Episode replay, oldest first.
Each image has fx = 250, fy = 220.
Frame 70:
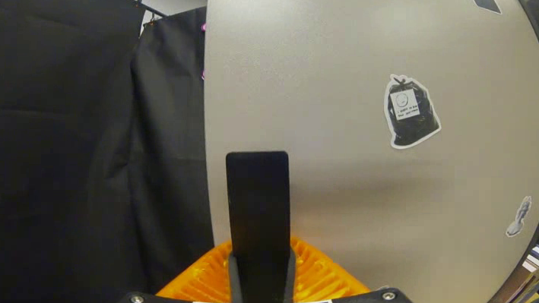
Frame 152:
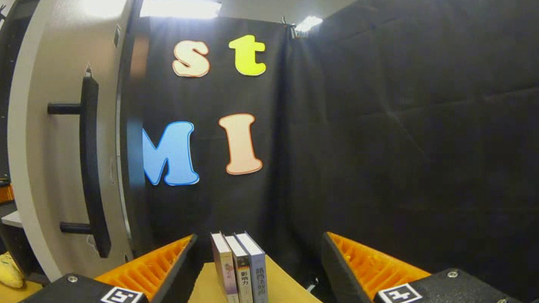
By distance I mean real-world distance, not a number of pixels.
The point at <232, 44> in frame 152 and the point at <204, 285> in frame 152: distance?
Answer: Best guess: 119.9 cm.
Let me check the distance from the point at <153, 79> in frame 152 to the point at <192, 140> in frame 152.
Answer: The distance is about 35.4 cm.
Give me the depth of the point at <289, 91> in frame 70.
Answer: 16.5 cm.
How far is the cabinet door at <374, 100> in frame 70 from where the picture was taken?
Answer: Estimated at 15.7 cm.
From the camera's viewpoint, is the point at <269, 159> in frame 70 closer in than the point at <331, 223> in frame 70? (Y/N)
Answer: Y
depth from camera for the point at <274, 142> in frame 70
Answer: Depth: 16.7 cm.
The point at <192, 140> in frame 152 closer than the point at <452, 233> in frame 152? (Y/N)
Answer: N
